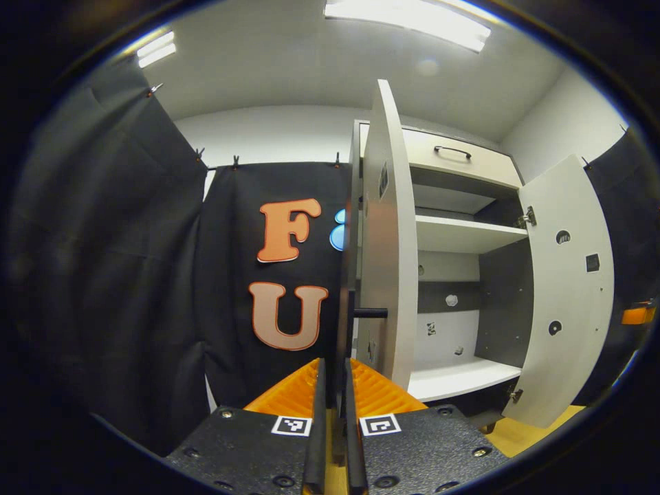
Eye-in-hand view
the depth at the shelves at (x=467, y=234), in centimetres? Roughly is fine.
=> 48
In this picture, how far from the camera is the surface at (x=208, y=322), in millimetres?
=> 745
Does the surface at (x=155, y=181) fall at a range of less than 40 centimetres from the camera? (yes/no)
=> No
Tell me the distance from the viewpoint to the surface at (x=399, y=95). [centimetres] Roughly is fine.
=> 139
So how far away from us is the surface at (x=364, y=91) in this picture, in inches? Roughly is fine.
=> 59
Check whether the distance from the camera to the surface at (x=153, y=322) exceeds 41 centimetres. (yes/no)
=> Yes
